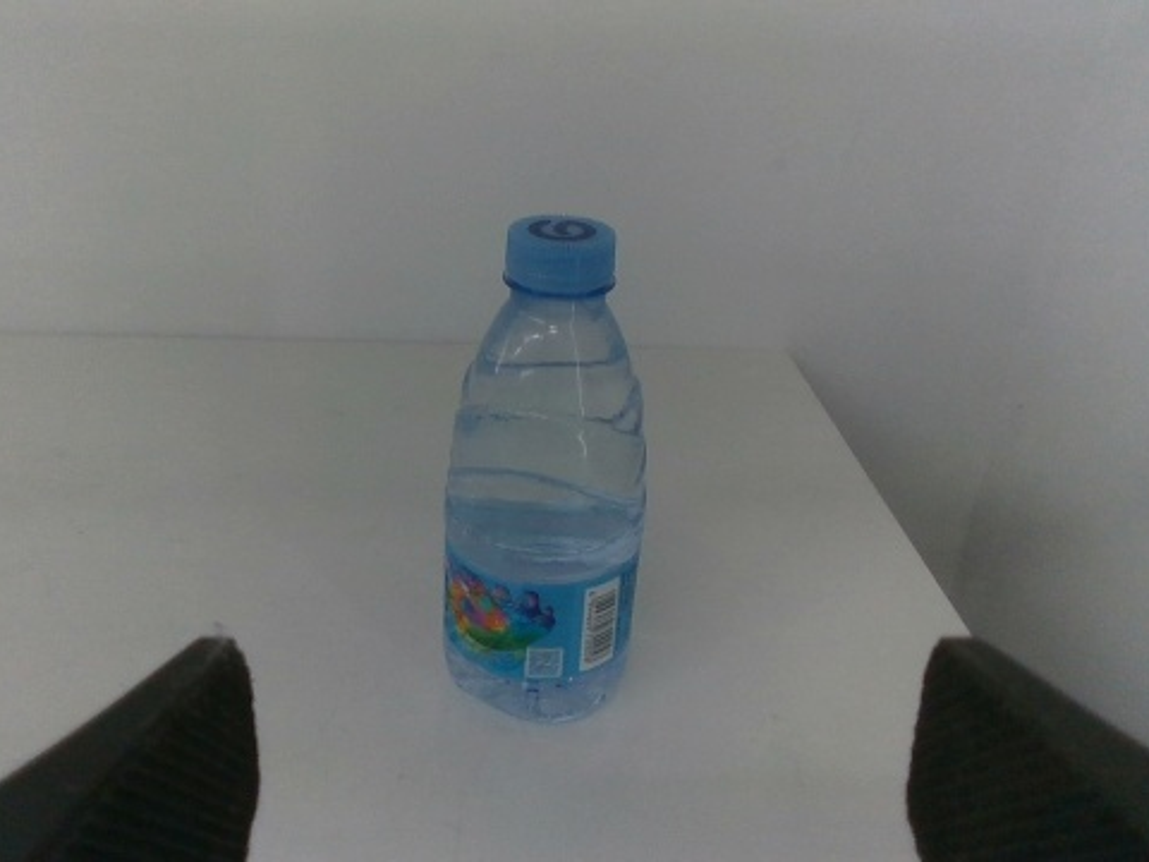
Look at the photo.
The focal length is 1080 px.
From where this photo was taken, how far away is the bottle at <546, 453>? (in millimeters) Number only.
325
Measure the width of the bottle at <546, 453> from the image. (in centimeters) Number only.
6.0
